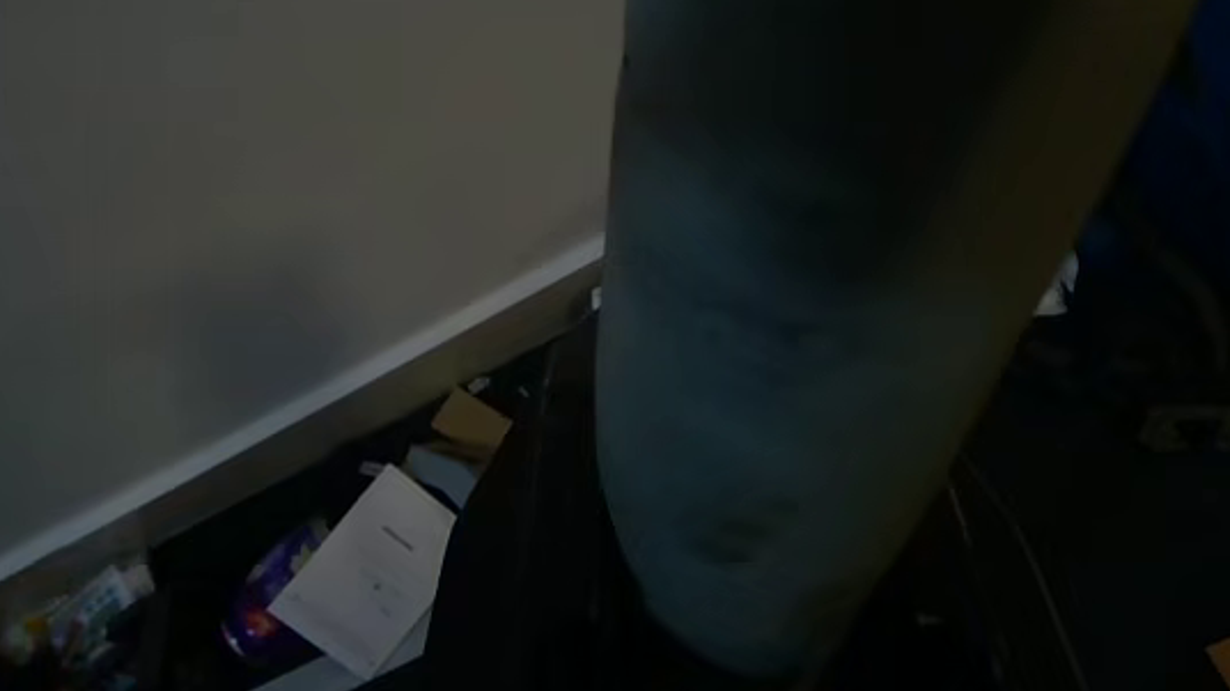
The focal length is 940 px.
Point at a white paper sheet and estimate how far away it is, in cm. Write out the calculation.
Position in the image: (368, 586)
Edges: (317, 647), (437, 502)
Apparent size = √((437 − 317)² + (647 − 502)²) = 188 px
Actual size ≈ 11.7 cm
Distance from the camera = focal length × actual size ÷ apparent size = 940 × 11.7 ÷ 188 = 58.5 cm
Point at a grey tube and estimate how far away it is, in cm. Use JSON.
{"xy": [909, 14], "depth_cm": 4.8}
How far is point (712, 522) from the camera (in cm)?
5.9
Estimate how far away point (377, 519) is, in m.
0.626
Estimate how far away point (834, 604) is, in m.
0.065
